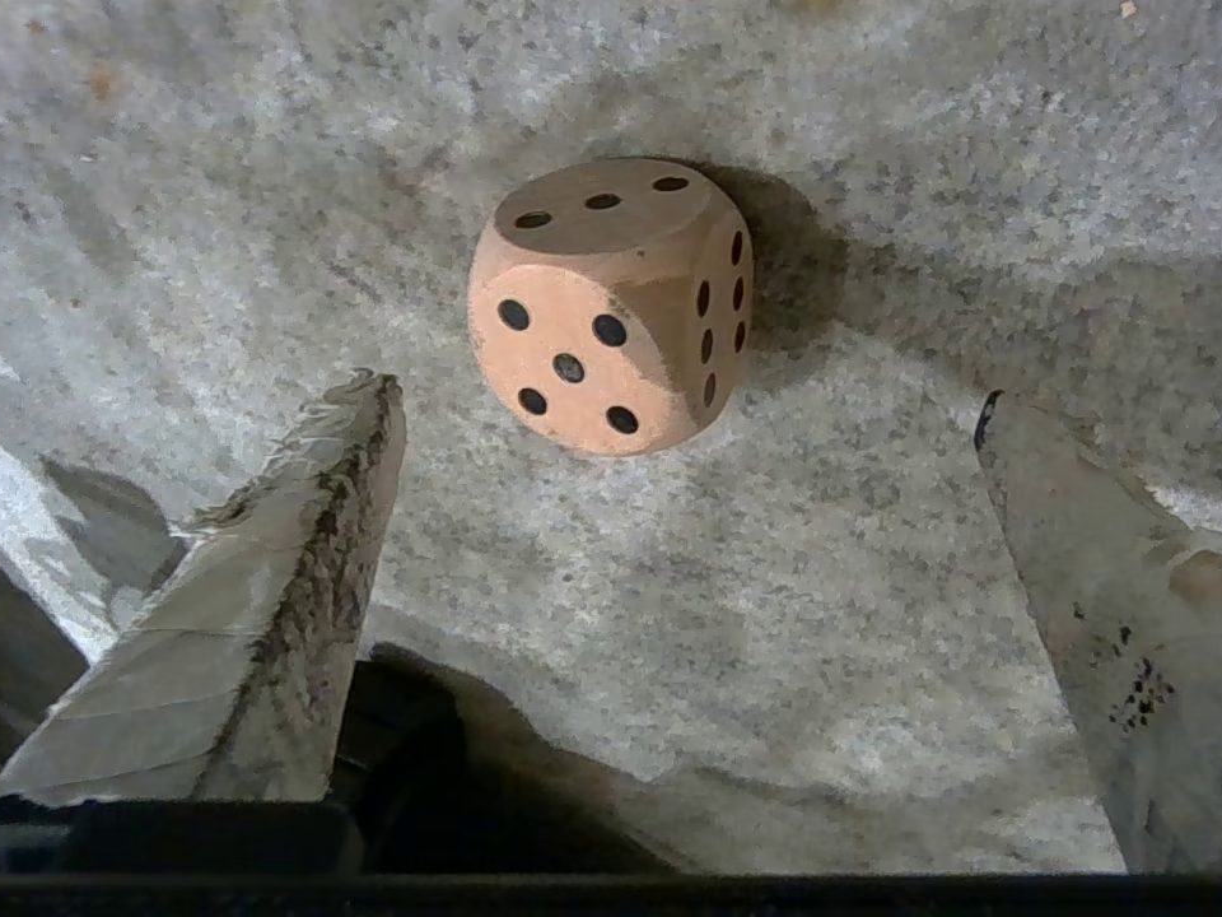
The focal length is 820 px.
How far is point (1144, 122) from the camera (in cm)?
14.3
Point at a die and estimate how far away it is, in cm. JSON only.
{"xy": [611, 297], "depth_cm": 15.3}
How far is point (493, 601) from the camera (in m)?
0.34
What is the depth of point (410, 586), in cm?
36.3
